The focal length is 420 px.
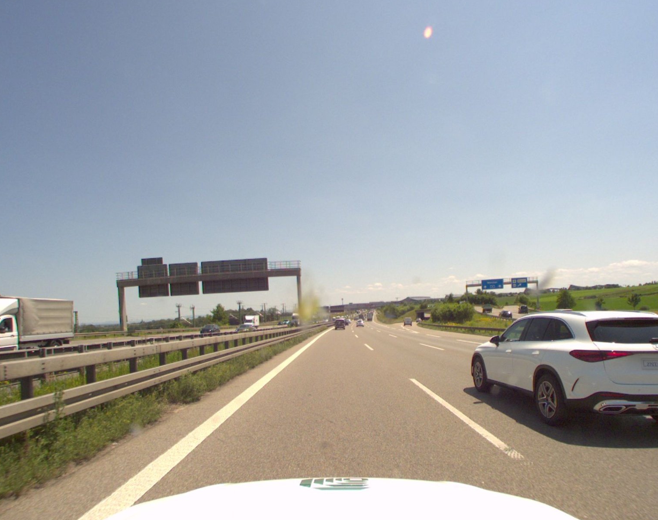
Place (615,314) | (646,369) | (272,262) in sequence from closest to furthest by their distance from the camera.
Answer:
(646,369)
(615,314)
(272,262)

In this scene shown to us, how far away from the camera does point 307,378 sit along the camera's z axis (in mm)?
11233

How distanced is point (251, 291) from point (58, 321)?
106 ft

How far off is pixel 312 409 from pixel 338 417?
0.84 meters

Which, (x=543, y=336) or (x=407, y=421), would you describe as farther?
(x=543, y=336)

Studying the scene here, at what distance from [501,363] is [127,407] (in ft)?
21.3

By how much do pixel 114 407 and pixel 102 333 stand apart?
157 feet

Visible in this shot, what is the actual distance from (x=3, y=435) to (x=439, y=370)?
1101 cm

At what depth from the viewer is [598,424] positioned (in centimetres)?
481

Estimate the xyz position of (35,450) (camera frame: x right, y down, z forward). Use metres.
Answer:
(-3.21, 2.04, 4.34)

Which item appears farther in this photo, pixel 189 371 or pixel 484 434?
pixel 189 371

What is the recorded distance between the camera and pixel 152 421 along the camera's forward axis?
6.13 metres

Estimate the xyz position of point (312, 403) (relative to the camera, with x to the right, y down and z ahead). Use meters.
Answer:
(-0.32, 2.68, 7.66)

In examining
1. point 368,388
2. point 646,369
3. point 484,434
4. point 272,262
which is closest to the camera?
point 646,369

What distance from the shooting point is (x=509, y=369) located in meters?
7.07

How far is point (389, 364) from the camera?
14.6 meters

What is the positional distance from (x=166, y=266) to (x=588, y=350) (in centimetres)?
5764

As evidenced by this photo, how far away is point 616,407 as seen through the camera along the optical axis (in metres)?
4.41

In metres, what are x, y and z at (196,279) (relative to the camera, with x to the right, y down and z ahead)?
(-17.38, 2.59, 55.08)

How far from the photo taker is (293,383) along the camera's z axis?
10.2m

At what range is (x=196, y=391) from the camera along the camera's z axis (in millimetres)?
7924

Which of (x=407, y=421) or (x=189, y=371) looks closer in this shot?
(x=407, y=421)

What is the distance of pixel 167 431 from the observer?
18.6 ft
